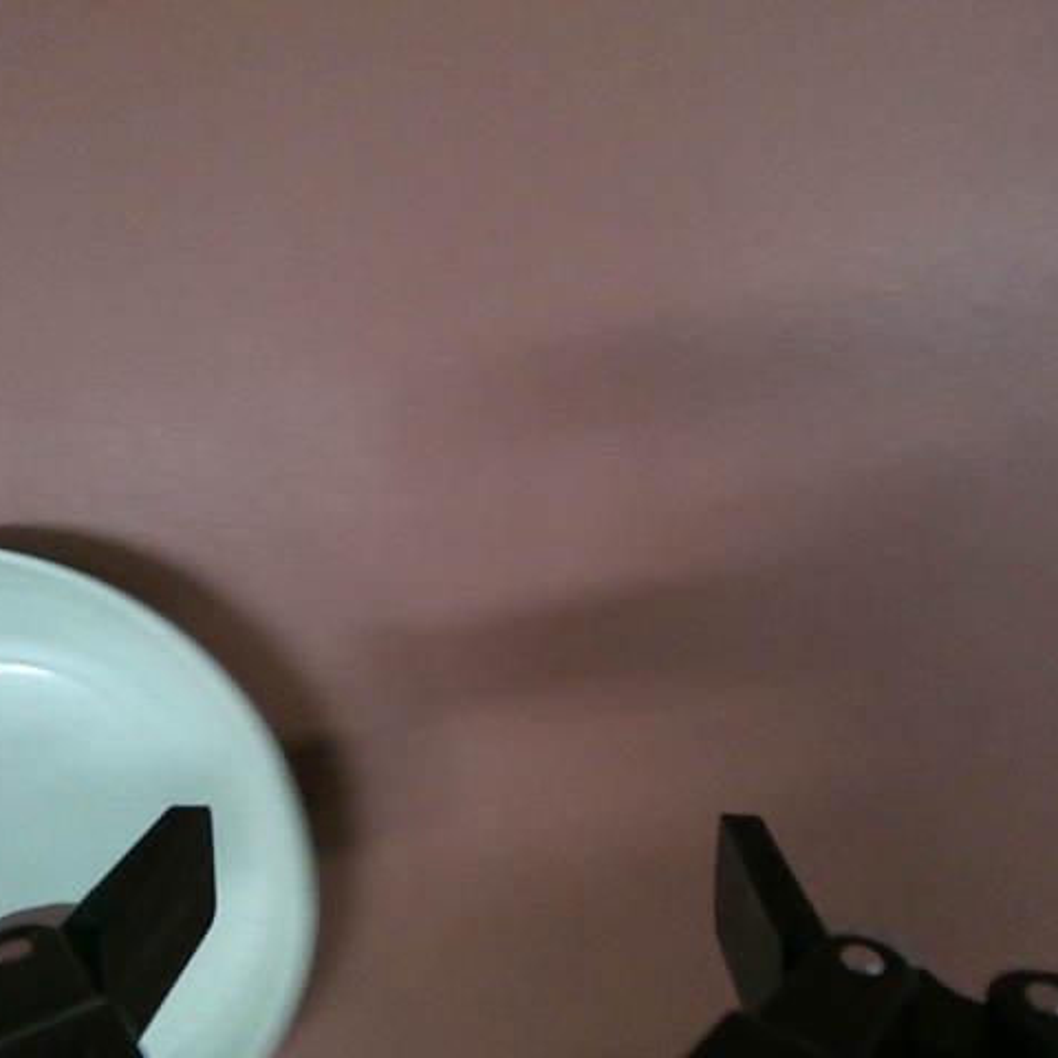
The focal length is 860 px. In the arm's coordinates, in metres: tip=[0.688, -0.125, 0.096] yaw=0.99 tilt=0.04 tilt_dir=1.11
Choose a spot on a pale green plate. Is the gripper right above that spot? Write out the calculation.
Pale green plate: at (12, 717)
Going straight down, the gripper lands at: (475, 714)
Gap right in the image ≈ -0.138 m
Gap up in the image ≈ 0.004 m
Image right, in the arm's axes = (cos(yaw), sin(yaw)) = (cos(0.99), sin(0.99)) = (0.549, 0.836)
Image up, in the arm's axes = (-sin(yaw), cos(yaw)) = (-0.836, 0.549)
Move = gap right × image right + gap up × image up = -0.138 × (0.549, 0.836) + 0.004 × (-0.836, 0.549) = (-0.079, -0.113) m
New position = tip + move = (0.688, -0.125) + (-0.079, -0.113) = (0.609, -0.238) m
Length of the move = √((-0.079)² + (-0.113)²) = 0.138 m
Lined up (within 0.02 m)? 0.138 ≥ 0.02, so no
